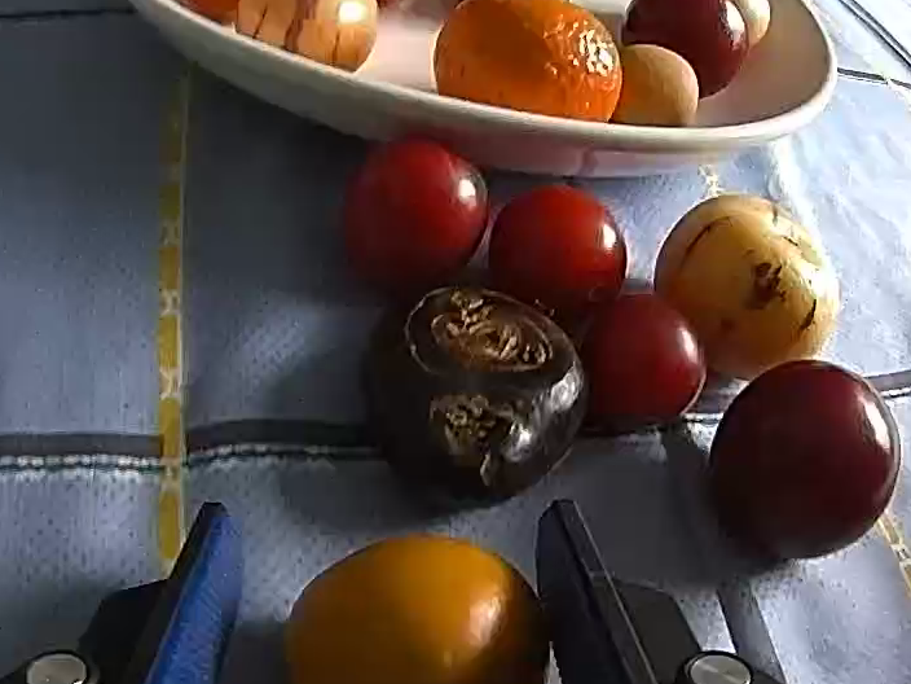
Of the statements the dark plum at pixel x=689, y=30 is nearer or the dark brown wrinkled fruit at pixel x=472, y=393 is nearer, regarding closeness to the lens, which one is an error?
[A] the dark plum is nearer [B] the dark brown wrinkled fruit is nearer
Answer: A
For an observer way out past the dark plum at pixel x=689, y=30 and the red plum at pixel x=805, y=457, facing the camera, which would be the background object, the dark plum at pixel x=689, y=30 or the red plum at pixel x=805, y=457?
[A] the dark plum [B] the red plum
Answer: B
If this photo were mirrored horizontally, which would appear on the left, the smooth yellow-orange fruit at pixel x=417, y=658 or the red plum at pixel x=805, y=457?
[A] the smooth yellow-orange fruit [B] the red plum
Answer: B
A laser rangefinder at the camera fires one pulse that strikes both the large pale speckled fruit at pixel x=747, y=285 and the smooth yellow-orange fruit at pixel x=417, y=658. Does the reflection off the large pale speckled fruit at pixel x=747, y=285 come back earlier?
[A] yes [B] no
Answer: B
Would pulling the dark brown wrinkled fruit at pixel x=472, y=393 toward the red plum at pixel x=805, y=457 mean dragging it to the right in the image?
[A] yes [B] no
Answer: A
